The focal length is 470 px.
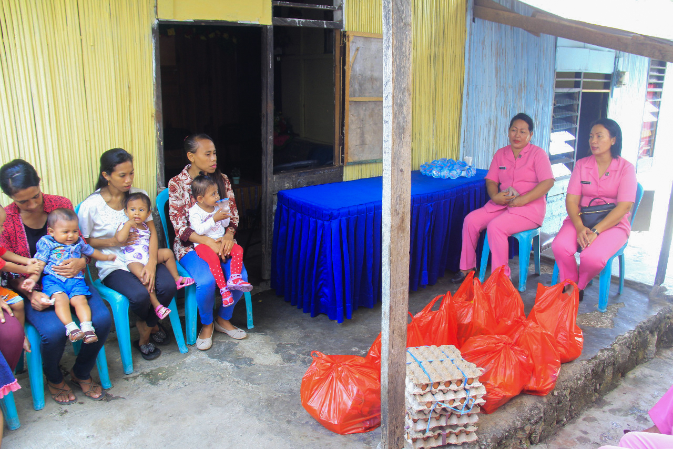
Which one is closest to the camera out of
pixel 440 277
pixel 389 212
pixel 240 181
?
pixel 389 212

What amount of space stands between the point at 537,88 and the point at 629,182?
9.14ft

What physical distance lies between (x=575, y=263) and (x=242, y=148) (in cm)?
516

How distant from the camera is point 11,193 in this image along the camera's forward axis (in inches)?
99.2

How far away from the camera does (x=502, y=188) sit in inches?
171

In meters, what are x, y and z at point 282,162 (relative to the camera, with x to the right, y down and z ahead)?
(-0.71, -0.81, 6.18)

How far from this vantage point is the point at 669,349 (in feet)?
12.6

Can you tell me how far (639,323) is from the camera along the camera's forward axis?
3.57 meters

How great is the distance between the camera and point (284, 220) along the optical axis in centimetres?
386

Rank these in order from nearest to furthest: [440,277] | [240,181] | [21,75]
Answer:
[21,75] < [440,277] < [240,181]

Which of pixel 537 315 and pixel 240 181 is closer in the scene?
pixel 537 315

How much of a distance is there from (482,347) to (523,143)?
2235mm

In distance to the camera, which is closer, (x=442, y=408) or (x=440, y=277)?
(x=442, y=408)

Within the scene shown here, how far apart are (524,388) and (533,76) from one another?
4.51 m

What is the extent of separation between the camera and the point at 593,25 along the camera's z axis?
174 inches

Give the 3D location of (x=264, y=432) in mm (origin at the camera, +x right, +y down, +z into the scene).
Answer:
(-369, 1061, 2422)

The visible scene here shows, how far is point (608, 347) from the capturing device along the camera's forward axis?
3.23m

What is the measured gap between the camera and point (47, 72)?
288 cm

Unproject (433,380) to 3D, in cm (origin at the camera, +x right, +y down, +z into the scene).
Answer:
(44, 71, 216)

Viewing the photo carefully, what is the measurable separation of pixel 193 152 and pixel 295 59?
136 inches

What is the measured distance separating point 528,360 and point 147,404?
212 cm

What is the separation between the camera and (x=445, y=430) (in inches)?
88.0

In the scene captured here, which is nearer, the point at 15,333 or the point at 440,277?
the point at 15,333
